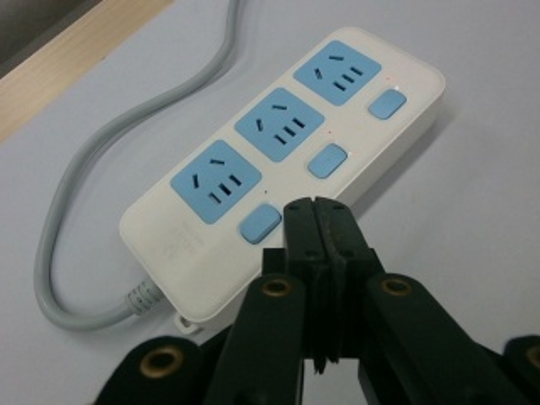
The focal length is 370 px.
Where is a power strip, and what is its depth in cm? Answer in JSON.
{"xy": [319, 135], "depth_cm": 17.5}
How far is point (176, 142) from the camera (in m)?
0.225
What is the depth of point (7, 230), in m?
0.220
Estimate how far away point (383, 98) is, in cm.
17.8
